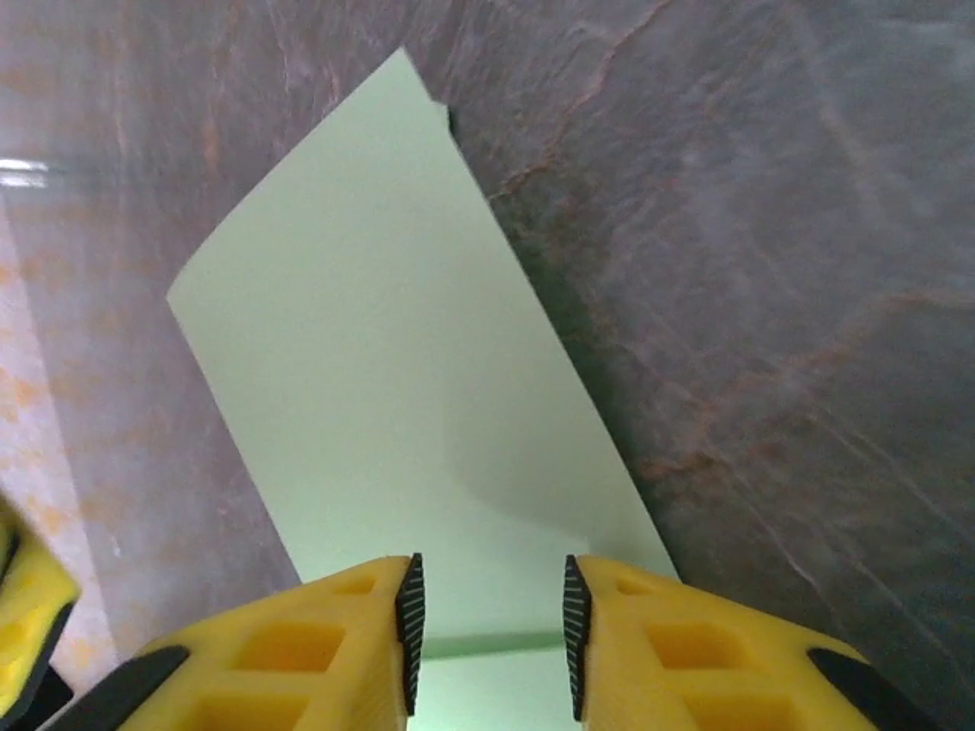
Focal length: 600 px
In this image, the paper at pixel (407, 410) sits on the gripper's left.
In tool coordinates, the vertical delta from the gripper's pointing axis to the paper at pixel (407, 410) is 0.009 metres up.
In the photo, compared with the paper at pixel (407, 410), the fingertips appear lower.
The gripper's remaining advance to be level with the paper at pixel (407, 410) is 0.038 metres.
